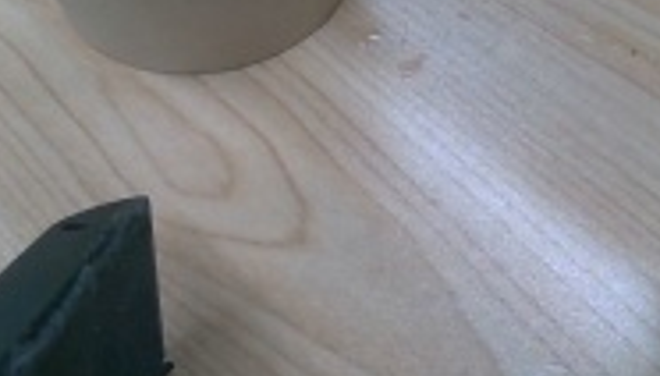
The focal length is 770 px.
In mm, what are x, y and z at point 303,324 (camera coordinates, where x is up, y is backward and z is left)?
(-19, -105, 3)

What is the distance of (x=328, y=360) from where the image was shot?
0.338 feet

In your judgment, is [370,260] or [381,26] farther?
[381,26]

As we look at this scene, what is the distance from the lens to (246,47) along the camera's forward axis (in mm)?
124

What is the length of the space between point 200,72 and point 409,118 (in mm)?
35

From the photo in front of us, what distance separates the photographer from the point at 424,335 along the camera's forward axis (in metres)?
0.10

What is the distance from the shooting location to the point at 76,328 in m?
0.07

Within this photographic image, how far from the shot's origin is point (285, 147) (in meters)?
0.12

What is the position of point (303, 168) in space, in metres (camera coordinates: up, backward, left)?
(0.003, -0.118, 0.004)

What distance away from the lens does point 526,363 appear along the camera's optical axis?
0.332ft

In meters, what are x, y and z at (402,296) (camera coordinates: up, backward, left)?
(-0.015, -0.107, -0.010)

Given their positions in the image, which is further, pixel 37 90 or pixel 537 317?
pixel 37 90

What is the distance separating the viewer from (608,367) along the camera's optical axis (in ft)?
0.33

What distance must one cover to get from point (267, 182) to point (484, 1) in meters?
0.05

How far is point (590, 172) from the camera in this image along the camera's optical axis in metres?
0.12

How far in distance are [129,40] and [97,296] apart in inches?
2.39

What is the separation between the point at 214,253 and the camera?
4.39 inches

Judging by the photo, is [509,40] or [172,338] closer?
[172,338]

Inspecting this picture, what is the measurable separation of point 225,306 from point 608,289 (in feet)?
0.17

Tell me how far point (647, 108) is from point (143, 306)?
0.273 feet

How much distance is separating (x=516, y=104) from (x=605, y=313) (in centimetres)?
3.6
